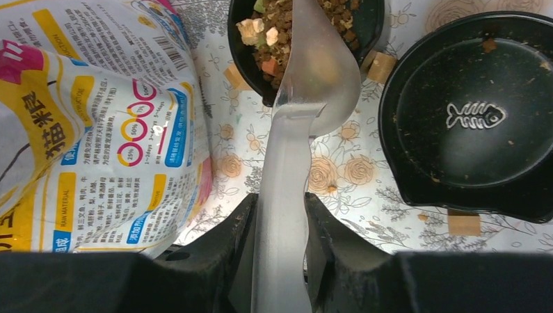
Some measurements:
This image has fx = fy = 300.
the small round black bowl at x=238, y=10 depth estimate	26cm
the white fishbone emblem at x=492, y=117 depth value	21cm
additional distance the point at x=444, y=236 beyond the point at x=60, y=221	6cm
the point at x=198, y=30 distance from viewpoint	34cm
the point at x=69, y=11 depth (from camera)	20cm
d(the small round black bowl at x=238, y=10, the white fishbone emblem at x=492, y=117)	21cm
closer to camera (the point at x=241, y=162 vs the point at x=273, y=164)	The point at x=273, y=164
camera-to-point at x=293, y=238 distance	12cm
